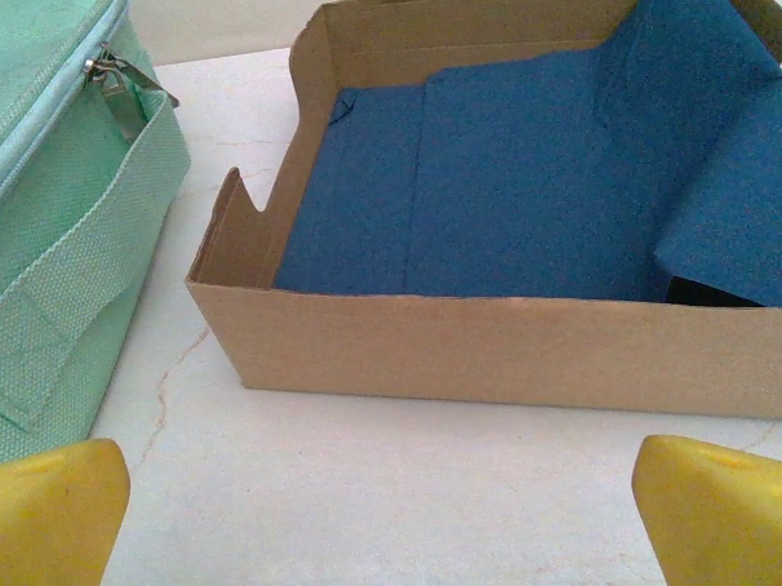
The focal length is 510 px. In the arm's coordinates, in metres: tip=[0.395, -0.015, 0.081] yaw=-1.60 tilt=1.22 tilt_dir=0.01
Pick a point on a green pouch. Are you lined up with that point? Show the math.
Green pouch: pixel (32, 225)
Where the gripper would land if lowered vertically: (402, 565)
Offset right in the image ≈ -0.105 m
Offset up in the image ≈ 0.078 m
Image right, in the arm's axes = (cos(yaw), sin(yaw)) = (cos(-1.60), sin(-1.60)) = (-0.029, -1.000)
Image up, in the arm's axes = (-sin(yaw), cos(yaw)) = (1.000, -0.029)
Move = offset right · image right + offset up · image up = -0.105 · (-0.029, -1.000) + 0.078 · (1.000, -0.029) = (0.081, 0.103) m
New position = tip + move = (0.395, -0.015) + (0.081, 0.103) = (0.476, 0.088) m
Length of the move = √(0.081² + 0.103²) = 0.131 m
Lined up (within 0.02 m)? 0.131 ≥ 0.02, so no
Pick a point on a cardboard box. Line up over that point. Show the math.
Cardboard box: pixel (471, 342)
Where the gripper would land if lowered vertically: (402, 565)
Offset right in the image ≈ 0.024 m
Offset up in the image ≈ 0.045 m
Image right, in the arm's axes = (cos(yaw), sin(yaw)) = (cos(-1.60), sin(-1.60)) = (-0.029, -1.000)
Image up, in the arm's axes = (-sin(yaw), cos(yaw)) = (1.000, -0.029)
Move = offset right · image right + offset up · image up = 0.024 · (-0.029, -1.000) + 0.045 · (1.000, -0.029) = (0.044, -0.025) m
New position = tip + move = (0.395, -0.015) + (0.044, -0.025) = (0.439, -0.040) m
Length of the move = √(0.044² + (-0.025)²) = 0.051 m
Lined up before moving (within 0.02 m)? 0.051 ≥ 0.02, so no
